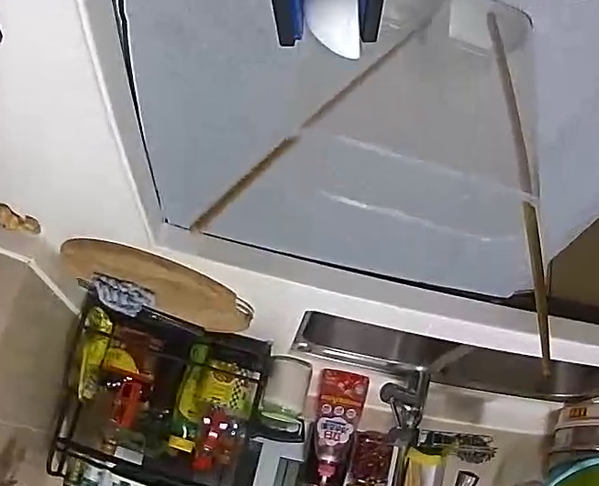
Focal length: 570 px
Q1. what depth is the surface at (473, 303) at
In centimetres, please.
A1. 79.1 cm

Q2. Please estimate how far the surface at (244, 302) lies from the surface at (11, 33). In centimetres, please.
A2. 60.4 cm

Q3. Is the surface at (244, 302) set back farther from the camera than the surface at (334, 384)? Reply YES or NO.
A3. NO

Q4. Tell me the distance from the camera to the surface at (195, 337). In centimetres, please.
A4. 115.9 cm

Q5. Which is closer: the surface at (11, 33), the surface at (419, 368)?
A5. the surface at (11, 33)

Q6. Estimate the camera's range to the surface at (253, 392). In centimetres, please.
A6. 115.3 cm

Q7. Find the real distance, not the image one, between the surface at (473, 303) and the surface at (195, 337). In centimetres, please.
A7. 60.5 cm

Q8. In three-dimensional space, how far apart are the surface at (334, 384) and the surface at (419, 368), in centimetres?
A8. 19.8 cm

